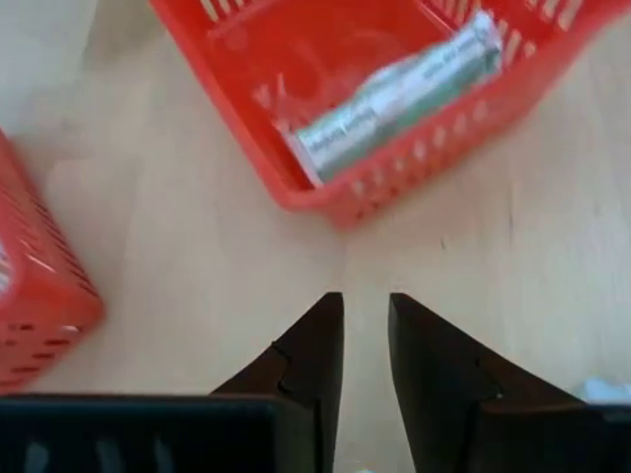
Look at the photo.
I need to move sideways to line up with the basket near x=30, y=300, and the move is 9.4 cm left.
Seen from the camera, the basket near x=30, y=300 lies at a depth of 12.4 cm.
